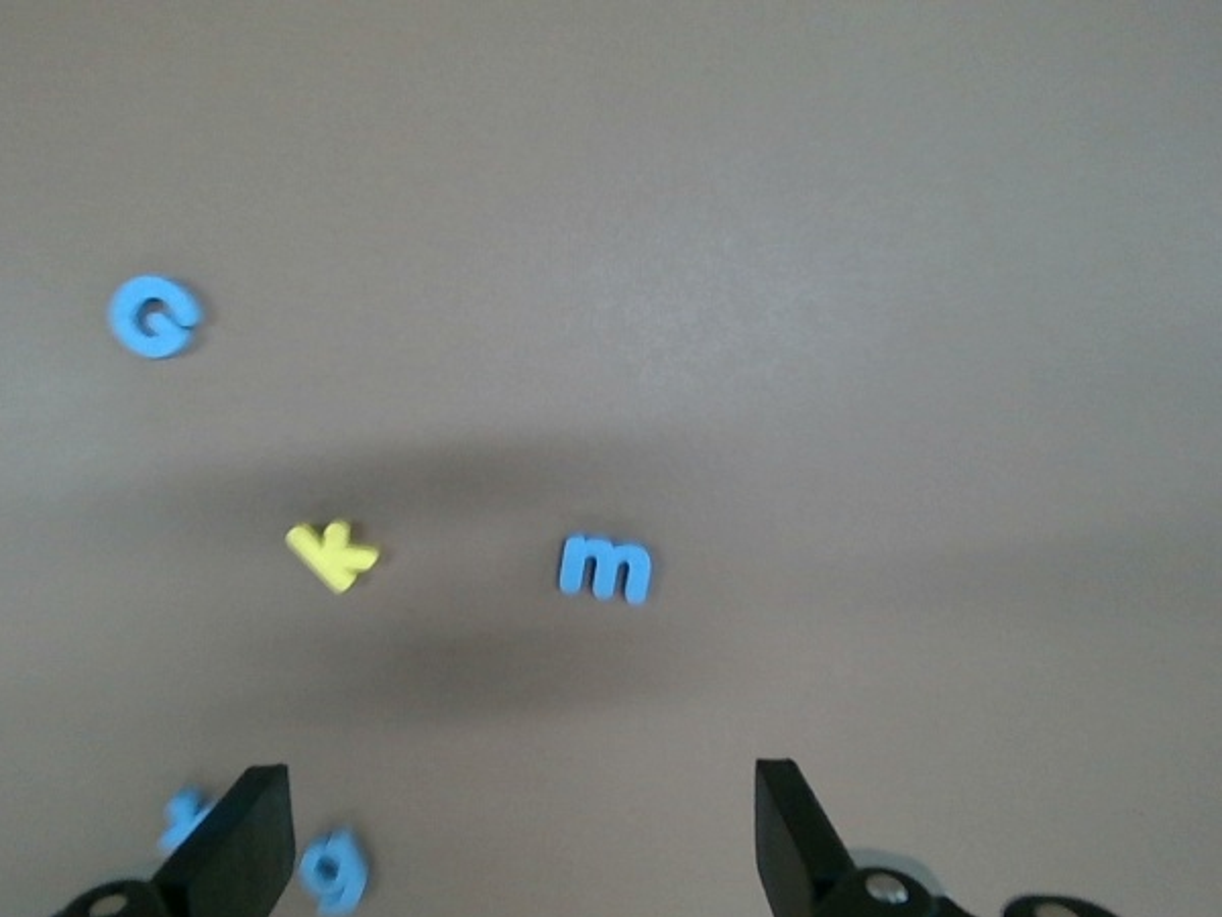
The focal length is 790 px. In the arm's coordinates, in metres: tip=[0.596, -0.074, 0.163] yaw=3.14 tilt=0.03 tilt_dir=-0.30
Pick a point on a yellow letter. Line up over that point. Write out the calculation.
Yellow letter: pixel (330, 553)
Going straight down, the gripper lands at: (556, 590)
Gap right in the image: about -0.092 m
Gap up in the image: about 0.018 m
Image right, in the arm's axes = (cos(yaw), sin(yaw)) = (cos(3.14), sin(3.14)) = (-1.000, 0.002)
Image up, in the arm's axes = (-sin(yaw), cos(yaw)) = (-0.002, -1.000)
Move = gap right * image right + gap up * image up = -0.092 * (-1.000, 0.002) + 0.018 * (-0.002, -1.000) = (0.092, -0.018) m
New position = tip + move = (0.596, -0.074) + (0.092, -0.018) = (0.688, -0.092) m
Distance to move = sqrt(0.092^2 + (-0.018)^2) = 0.094 m
Lined up to begin with (within 0.02 m)? 0.094 >= 0.02, so no
